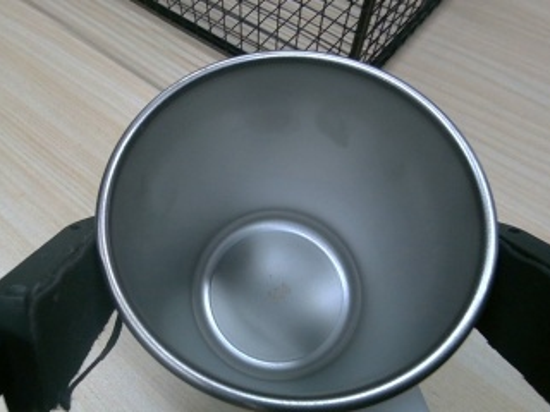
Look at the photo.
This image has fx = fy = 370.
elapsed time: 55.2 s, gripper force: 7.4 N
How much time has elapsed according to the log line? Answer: 55.2 s
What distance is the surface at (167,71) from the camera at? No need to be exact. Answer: 24 cm
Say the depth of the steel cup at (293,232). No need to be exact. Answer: 13 cm
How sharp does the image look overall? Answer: It is a little soft and grainy, but the main objects are clear.
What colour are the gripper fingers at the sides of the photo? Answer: Black
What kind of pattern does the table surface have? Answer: Wood grain
